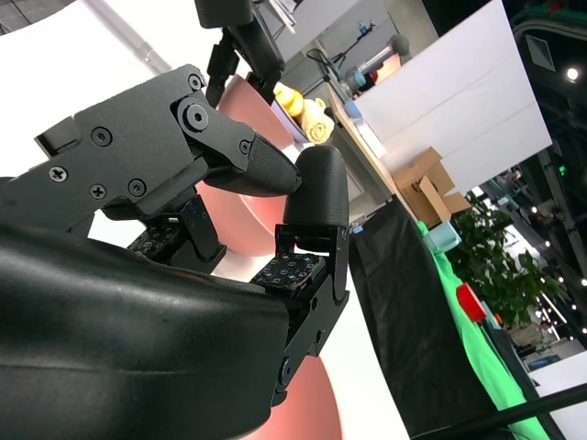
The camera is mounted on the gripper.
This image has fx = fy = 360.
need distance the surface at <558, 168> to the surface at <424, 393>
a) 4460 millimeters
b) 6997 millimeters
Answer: a) 4460 millimeters
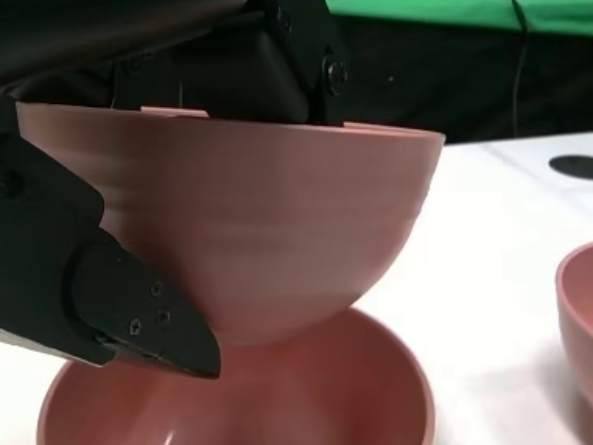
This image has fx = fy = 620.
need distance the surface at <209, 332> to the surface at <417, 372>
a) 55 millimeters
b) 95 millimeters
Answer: b) 95 millimeters
